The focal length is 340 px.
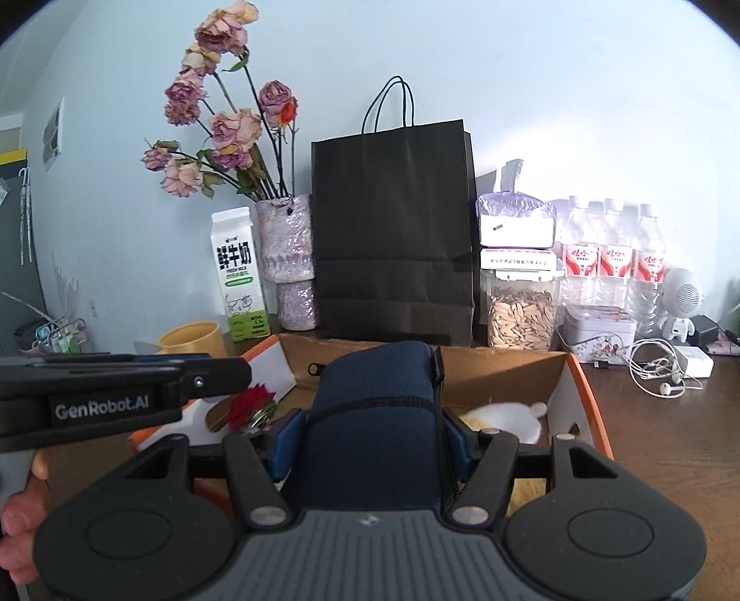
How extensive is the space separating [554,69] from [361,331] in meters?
0.568

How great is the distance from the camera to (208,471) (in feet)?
0.267

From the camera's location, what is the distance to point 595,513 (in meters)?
0.049

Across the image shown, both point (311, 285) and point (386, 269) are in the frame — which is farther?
point (311, 285)

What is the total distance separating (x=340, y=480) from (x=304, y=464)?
17 millimetres

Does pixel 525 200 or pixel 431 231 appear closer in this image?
pixel 525 200

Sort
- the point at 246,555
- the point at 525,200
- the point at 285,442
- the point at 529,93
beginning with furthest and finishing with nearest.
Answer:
1. the point at 529,93
2. the point at 525,200
3. the point at 285,442
4. the point at 246,555

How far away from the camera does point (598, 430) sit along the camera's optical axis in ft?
0.606

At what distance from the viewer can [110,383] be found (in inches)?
3.08

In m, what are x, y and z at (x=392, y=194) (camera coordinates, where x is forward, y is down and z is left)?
(0.476, -0.203, -0.032)

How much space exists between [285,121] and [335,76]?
26.2 cm

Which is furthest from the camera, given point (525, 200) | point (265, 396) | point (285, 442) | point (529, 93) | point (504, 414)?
point (529, 93)

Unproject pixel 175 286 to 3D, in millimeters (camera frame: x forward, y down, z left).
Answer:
(903, -140, 584)

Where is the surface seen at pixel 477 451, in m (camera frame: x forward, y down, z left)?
(0.092, 0.034, -0.031)

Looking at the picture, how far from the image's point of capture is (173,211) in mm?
805

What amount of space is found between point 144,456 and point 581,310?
513 mm

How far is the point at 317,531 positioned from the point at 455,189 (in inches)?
17.95

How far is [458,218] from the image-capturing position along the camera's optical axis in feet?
1.440

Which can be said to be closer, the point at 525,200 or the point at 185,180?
the point at 525,200

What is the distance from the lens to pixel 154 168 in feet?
1.771

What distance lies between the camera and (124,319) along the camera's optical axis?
3.652ft

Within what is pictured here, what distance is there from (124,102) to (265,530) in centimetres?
137.8

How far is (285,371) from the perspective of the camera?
40.8 centimetres
